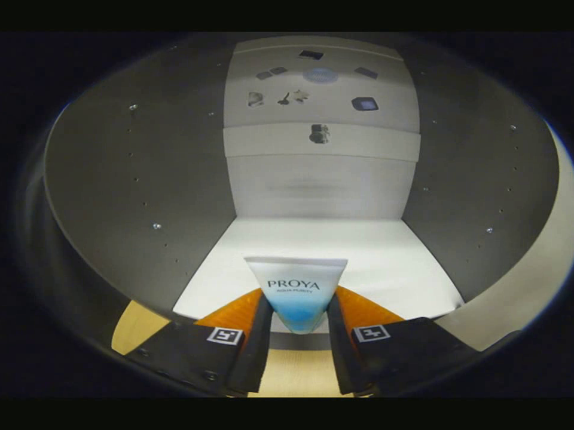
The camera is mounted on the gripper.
Tell me if the pale back panel at pixel x=320, y=185 is beyond 80 cm from the camera. (yes/no)
No.

In this picture, how far from the camera is the spot at x=163, y=307, in cm?
The distance from the camera to the spot at x=163, y=307 is 18.6 cm.

The spot at x=170, y=213 is how far from the camera, in cm?
The scene depth at the spot at x=170, y=213 is 23.1 cm.

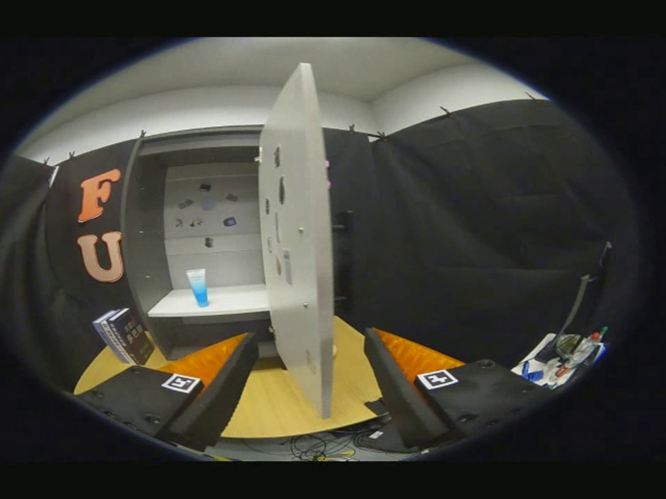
Tell me if the cabinet at pixel x=152, y=229 is beyond 30 cm from the camera. (yes/no)
Yes.

In this picture, how far from the camera is the wooden bench at pixel x=277, y=402, in cm?
The distance from the camera to the wooden bench at pixel x=277, y=402 is 46.6 cm.

The spot at x=312, y=414 is how far from the camera, in cm?
The scene depth at the spot at x=312, y=414 is 42.5 cm.

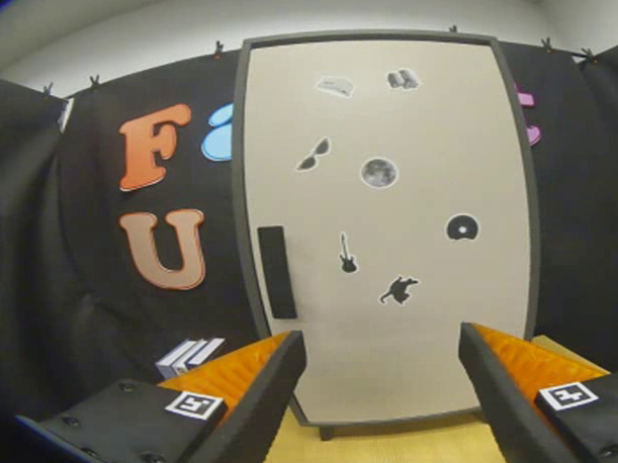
Tell me if the cabinet at pixel x=384, y=228 is beyond 20 cm from the camera. (yes/no)
Yes.

In this picture, how far from the camera is the spot at x=417, y=229, in cm?
The distance from the camera to the spot at x=417, y=229 is 41.2 cm.

The spot at x=490, y=280 is how far from the camera, in cm?
The scene depth at the spot at x=490, y=280 is 40.1 cm.

